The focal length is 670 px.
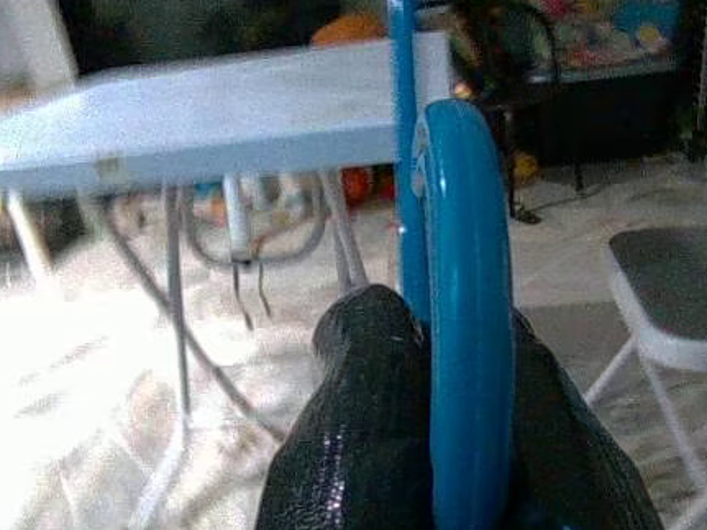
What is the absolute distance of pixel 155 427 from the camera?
144.2 cm

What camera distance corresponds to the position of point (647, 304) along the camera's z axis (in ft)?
2.943

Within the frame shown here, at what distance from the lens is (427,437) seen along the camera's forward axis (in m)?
0.064

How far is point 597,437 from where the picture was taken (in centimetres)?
6.6

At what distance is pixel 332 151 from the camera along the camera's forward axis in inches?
29.36

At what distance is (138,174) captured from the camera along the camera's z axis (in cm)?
78.9

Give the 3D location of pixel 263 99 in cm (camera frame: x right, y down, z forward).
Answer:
(-12.4, -22.8, 94.6)

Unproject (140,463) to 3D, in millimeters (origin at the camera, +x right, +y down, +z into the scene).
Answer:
(-432, 403, 1344)

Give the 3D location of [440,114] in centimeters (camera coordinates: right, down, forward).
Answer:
(1.0, -1.6, 7.4)

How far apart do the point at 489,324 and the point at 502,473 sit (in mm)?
13

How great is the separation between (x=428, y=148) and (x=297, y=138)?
68.8 cm

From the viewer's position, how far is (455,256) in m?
0.060

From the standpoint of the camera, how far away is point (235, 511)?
3.882 feet

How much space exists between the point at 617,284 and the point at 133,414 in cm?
107.2

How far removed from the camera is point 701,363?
812 mm

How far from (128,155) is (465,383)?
2.574ft
